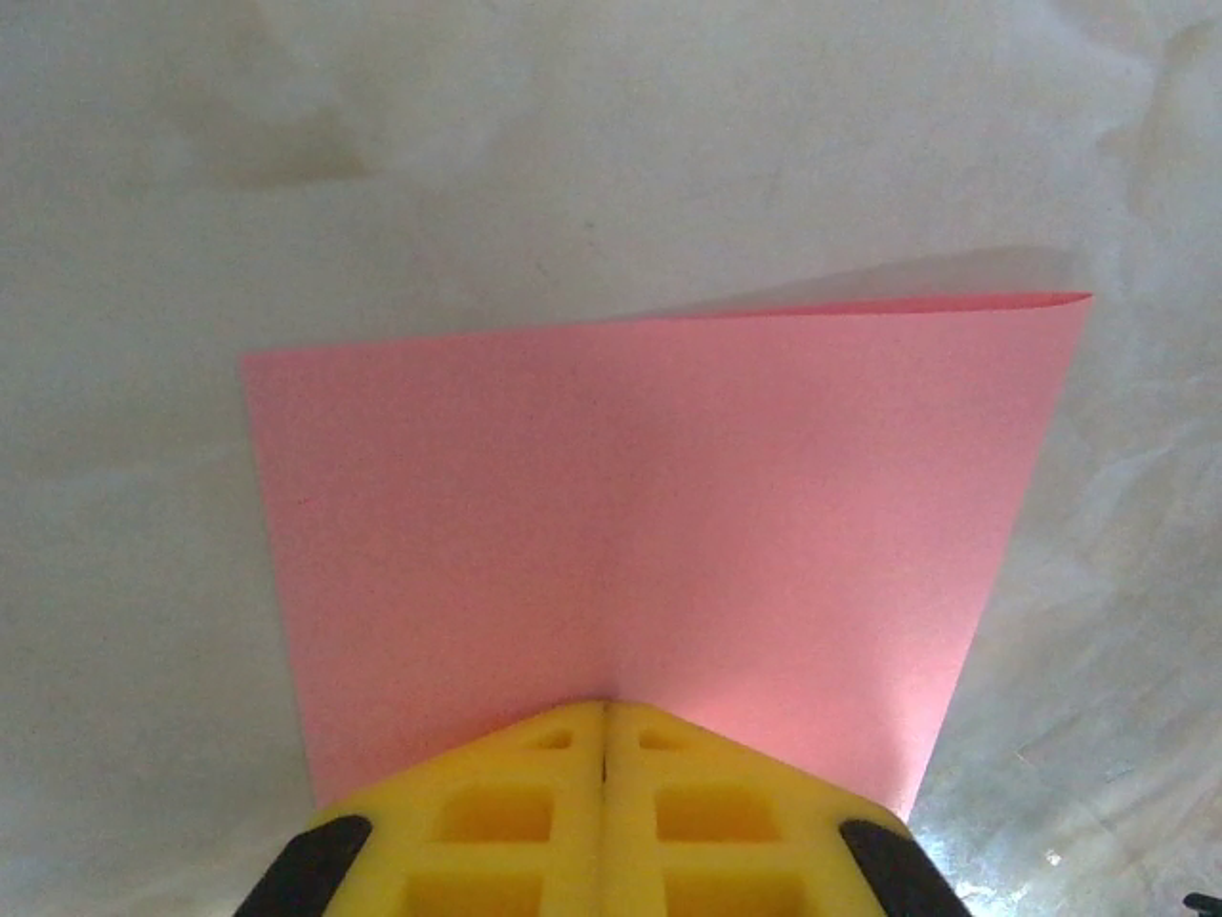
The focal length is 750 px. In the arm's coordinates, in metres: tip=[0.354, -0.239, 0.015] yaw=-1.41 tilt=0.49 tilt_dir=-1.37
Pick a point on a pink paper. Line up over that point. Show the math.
Pink paper: pixel (736, 524)
Where the gripper would land: (603, 736)
Gap right in the picture: about 0.016 m
Gap up in the picture: about 0.027 m
Picture right, in the arm's axes = (cos(yaw), sin(yaw)) = (cos(-1.41), sin(-1.41)) = (0.160, -0.987)
Picture up, in the arm's axes = (-sin(yaw), cos(yaw)) = (0.987, 0.160)
Move = gap right * picture right + gap up * picture up = 0.016 * (0.160, -0.987) + 0.027 * (0.987, 0.160) = (0.029, -0.011) m
Goal = tip + move = (0.354, -0.239) + (0.029, -0.011) = (0.383, -0.250) m
Distance to move = sqrt(0.029^2 + (-0.011)^2) = 0.031 m
Lined up already (within 0.02 m)? 0.031 >= 0.02, so no
